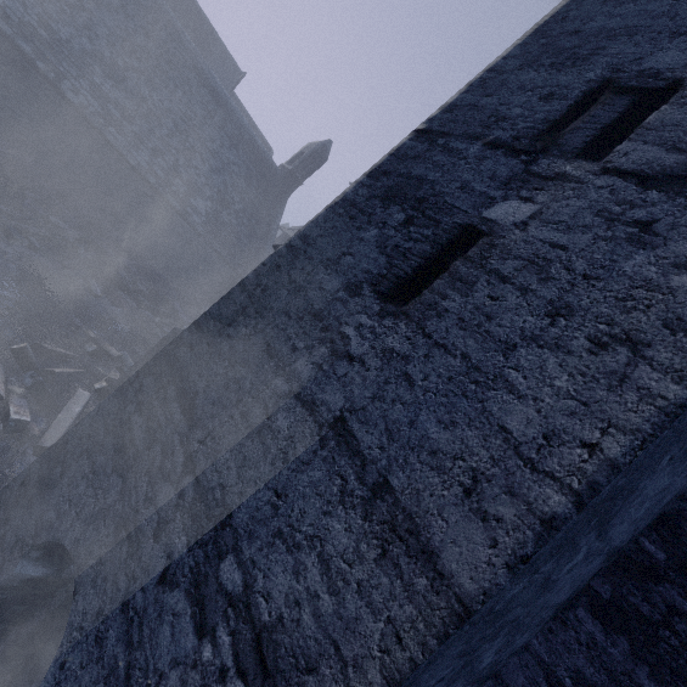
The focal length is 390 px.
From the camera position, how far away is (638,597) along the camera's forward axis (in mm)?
3099

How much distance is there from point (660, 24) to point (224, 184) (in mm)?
21550

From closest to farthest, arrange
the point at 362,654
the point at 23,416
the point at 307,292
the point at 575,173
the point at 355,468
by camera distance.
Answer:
the point at 362,654 → the point at 355,468 → the point at 575,173 → the point at 307,292 → the point at 23,416

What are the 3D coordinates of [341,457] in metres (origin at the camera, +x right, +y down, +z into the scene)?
(-0.01, 0.67, 2.29)

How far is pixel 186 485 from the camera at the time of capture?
2.77m

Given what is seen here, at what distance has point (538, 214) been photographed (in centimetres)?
260

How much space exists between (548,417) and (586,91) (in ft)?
9.25

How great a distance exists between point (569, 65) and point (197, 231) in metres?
18.9

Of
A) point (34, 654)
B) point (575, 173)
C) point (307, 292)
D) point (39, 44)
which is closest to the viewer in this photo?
point (575, 173)

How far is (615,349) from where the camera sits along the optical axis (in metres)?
1.88

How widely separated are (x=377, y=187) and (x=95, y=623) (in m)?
3.99

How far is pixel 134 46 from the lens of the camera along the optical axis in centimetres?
1771

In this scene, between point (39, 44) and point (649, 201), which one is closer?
point (649, 201)

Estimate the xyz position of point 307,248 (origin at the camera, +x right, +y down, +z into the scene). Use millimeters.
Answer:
(-347, -915, 3755)

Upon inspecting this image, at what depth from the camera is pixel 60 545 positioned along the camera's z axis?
3281 mm

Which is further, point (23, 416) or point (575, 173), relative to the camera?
point (23, 416)

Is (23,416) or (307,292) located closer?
(307,292)

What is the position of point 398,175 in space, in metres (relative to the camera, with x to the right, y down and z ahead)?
(0.53, -1.60, 3.70)

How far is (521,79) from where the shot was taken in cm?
361

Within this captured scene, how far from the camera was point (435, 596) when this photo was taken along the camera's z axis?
1680 millimetres

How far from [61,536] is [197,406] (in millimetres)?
1445

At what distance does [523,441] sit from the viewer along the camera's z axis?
6.08 feet

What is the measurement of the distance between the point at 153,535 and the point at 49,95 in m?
18.8
